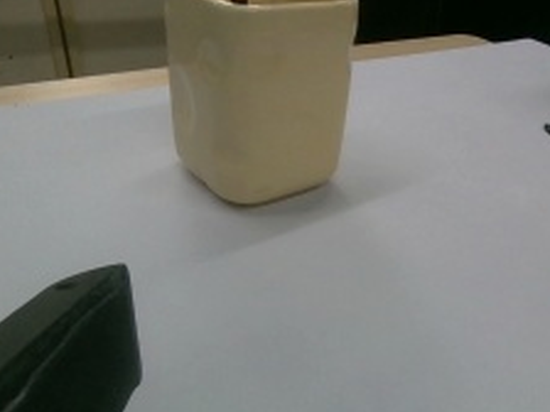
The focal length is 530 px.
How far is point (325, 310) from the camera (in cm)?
24.6
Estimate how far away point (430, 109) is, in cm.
46.2
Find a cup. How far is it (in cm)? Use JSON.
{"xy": [259, 55], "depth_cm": 24.9}
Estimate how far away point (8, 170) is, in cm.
31.3
